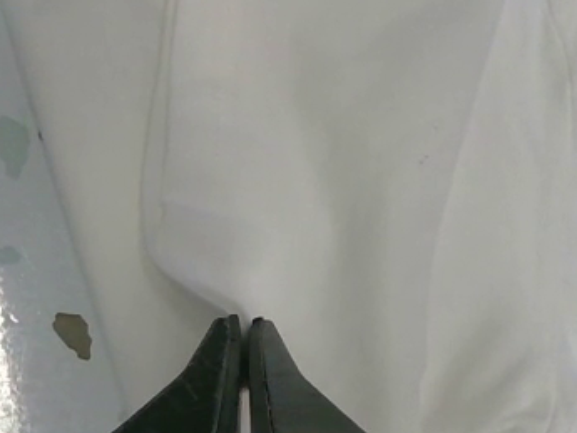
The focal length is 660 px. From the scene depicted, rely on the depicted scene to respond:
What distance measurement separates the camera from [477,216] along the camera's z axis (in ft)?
0.656

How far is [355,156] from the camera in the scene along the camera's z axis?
0.597 feet

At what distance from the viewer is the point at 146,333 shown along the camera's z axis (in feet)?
0.568

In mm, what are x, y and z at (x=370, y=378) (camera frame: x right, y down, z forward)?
(22, 45, 181)

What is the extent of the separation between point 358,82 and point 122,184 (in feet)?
0.228

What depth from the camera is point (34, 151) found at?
7.20 inches

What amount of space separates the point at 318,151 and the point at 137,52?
0.055 m

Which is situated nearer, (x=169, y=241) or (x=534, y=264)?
(x=169, y=241)

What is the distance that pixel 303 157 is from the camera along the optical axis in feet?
0.595

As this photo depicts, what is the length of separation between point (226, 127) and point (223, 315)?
0.162 feet

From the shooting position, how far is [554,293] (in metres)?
0.211

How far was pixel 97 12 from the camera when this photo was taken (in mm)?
172

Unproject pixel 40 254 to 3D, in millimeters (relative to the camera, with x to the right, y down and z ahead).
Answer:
(-70, 11, 183)

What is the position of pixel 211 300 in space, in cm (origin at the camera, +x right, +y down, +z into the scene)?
(-2.0, 2.2, 16.9)

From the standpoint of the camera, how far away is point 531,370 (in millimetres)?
196

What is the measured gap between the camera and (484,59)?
0.198 m

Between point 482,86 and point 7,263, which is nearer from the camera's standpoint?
point 7,263

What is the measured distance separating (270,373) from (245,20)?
107 mm

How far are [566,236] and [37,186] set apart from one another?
162mm

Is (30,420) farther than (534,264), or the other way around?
(534,264)
